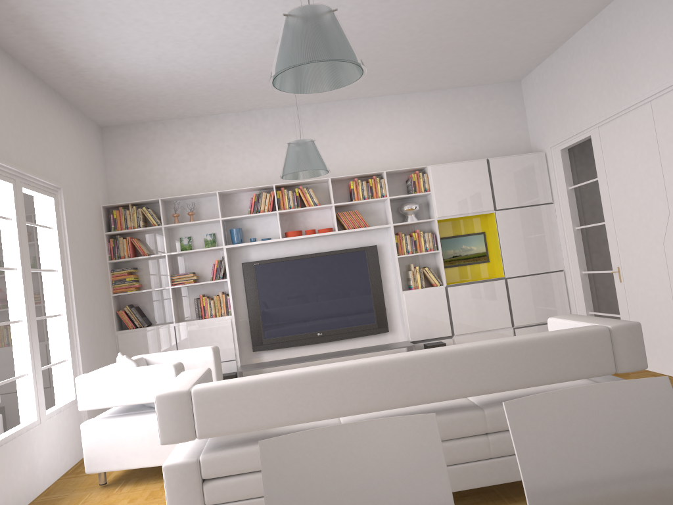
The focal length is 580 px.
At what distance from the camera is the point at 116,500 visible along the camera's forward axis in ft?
13.1

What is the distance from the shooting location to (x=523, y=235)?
7078 millimetres

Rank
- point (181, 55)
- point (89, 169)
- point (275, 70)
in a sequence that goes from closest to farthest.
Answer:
point (275, 70)
point (181, 55)
point (89, 169)

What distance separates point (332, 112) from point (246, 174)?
4.41 ft

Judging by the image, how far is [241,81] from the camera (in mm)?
6217

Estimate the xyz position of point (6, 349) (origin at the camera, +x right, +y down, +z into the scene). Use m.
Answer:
(-2.40, 0.79, 4.23)

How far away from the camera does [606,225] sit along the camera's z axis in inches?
237

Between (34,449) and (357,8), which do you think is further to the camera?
(357,8)

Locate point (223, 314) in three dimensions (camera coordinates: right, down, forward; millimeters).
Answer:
(-1329, 871, 6830)

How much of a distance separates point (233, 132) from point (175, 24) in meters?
2.61

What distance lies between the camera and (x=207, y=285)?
704cm

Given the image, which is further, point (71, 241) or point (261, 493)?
point (71, 241)

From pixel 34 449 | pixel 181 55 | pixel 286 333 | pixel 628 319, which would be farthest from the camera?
pixel 286 333

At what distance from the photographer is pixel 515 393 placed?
3294 millimetres

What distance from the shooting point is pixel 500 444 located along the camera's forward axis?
307 cm

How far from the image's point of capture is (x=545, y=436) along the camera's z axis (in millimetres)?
1555

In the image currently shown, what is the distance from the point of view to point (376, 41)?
5.64m

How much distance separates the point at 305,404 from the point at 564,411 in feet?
5.40

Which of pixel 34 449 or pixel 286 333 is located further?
pixel 286 333

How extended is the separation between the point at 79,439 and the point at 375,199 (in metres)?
3.99

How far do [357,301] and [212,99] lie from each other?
2.92 m

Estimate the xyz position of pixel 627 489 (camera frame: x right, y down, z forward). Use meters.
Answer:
(0.76, 0.65, 1.53)

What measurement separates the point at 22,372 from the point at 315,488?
3763 mm
